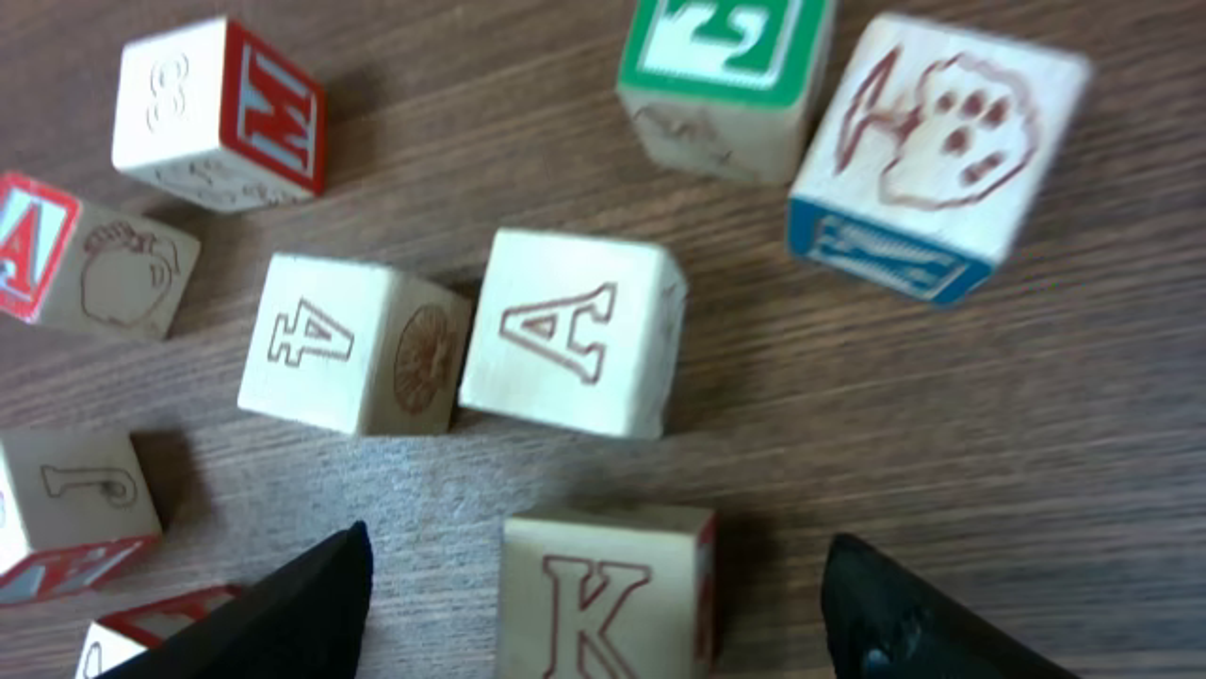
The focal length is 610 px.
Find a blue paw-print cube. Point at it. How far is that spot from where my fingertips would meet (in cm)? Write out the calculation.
Where the fingertips would meet: pixel (595, 563), depth ≈ 9.5 cm
Blue paw-print cube: pixel (937, 153), depth ≈ 8.6 cm
Forward = object depth - fingertip depth = 8.6 - 9.5 = -0.9 cm
Right of the fingertips ≈ 4.8 cm
Down from the fingertips ≈ -6.1 cm
Distance = √(forward² + right² + down²) = √((-0.9)² + 4.8² + (-6.1)²) = 7.8 cm
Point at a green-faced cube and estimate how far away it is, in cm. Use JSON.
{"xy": [726, 68], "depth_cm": 9.7}
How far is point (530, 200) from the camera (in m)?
0.137
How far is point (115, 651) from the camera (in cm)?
11.1
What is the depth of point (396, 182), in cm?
14.8
